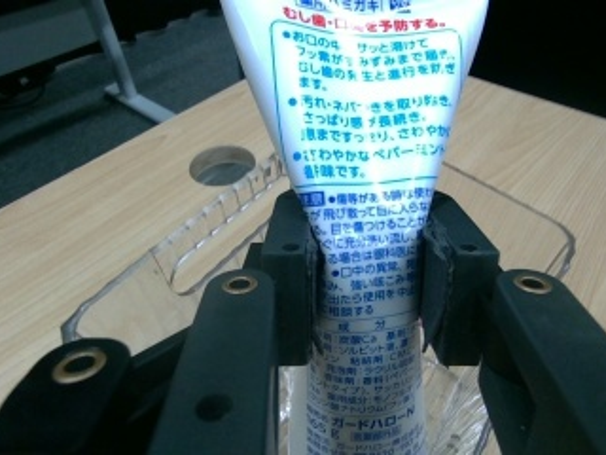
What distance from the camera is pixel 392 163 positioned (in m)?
0.088

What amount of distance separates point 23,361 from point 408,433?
7.99 inches

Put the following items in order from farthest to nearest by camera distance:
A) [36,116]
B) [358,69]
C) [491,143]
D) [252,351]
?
[36,116] > [491,143] > [358,69] > [252,351]

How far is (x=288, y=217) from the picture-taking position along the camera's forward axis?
95 millimetres

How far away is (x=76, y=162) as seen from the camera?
1.415 m

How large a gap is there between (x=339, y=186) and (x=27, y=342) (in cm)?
21.3

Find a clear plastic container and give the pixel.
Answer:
(508, 203)

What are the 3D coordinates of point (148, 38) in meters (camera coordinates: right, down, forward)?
(-0.766, -0.940, 2.098)

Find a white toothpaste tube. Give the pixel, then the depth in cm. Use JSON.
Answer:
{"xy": [360, 143], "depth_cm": 8.7}

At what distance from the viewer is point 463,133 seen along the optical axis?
13.14 inches

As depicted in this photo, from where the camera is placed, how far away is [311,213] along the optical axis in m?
0.090

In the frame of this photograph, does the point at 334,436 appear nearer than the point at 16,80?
Yes

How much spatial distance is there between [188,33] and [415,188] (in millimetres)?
2335

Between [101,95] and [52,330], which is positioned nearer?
[52,330]

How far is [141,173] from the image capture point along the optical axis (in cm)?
31.6

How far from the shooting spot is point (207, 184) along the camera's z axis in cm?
30.4

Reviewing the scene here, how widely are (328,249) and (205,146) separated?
10.56 inches

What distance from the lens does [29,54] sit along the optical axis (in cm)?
139.1

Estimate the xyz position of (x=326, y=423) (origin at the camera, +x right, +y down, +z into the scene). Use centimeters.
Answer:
(0.6, 4.8, 9.9)
